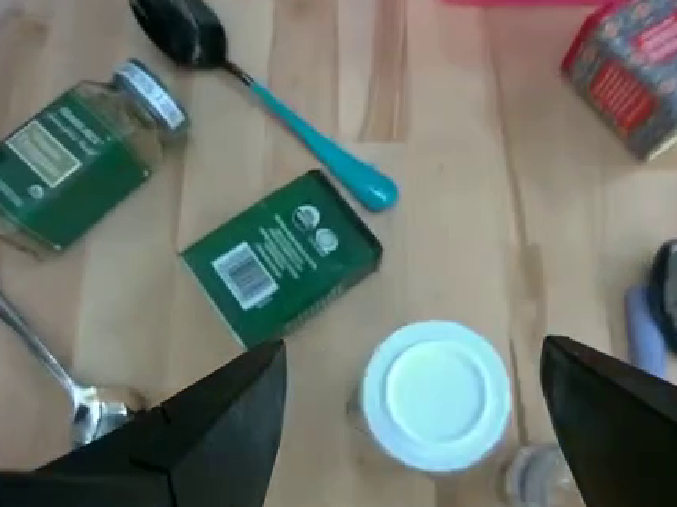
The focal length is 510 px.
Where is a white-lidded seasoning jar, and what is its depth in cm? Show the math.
Pixel: (437, 391)
Edges: (357, 397), (511, 397)
Size in pixels = 511 − 357 = 154 px
True size ≈ 4.6 cm
Distance from the camera = focal length × true size / size in pixels = 510 × 4.6 / 154 = 15.2 cm
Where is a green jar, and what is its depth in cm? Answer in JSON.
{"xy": [76, 149], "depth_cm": 24.0}
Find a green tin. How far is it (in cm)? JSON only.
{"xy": [283, 256], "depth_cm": 24.3}
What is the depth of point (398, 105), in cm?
30.7
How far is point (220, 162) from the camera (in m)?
0.29
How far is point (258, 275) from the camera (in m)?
0.24
